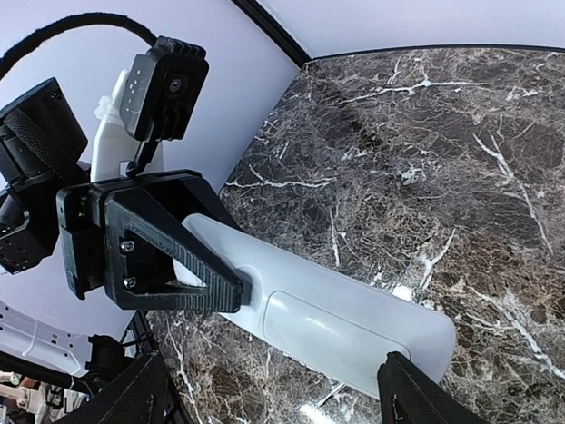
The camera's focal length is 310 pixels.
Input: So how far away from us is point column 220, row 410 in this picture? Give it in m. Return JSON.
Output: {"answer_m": 0.368}
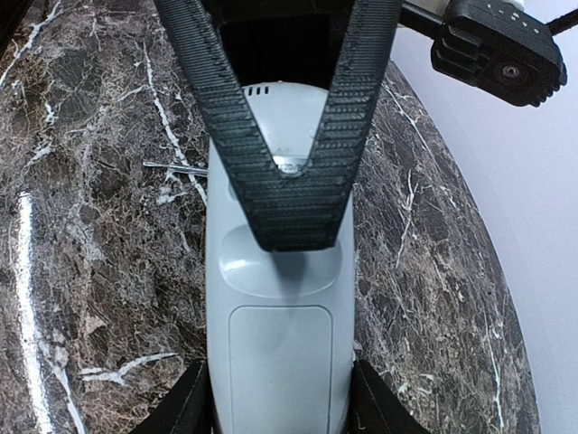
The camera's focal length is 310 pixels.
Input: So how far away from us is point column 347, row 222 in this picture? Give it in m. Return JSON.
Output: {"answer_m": 0.085}
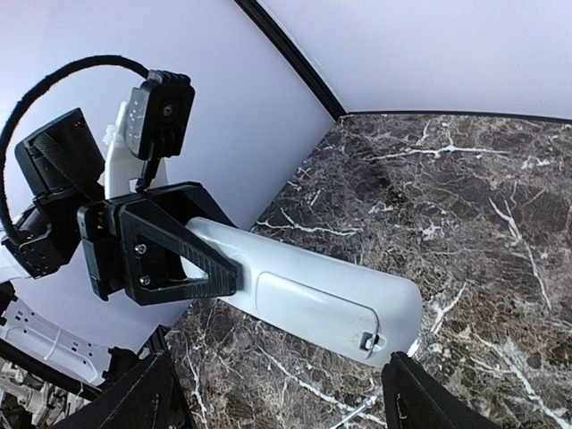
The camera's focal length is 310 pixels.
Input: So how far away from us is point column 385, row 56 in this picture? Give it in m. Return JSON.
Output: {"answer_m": 0.520}
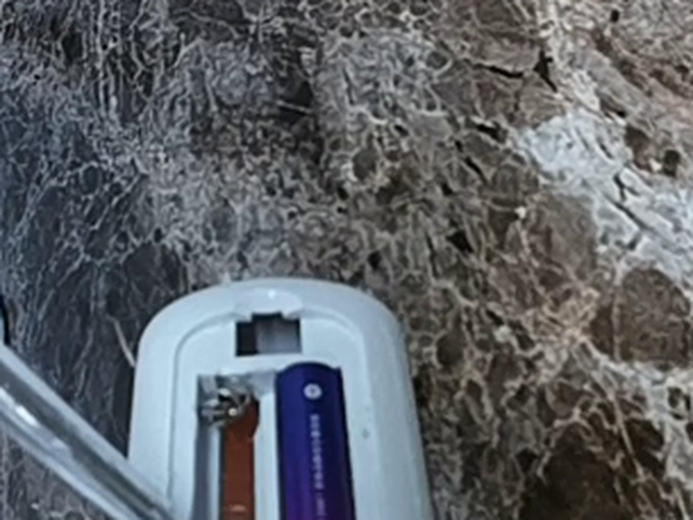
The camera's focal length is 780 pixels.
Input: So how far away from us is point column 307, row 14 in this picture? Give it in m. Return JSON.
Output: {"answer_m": 0.164}
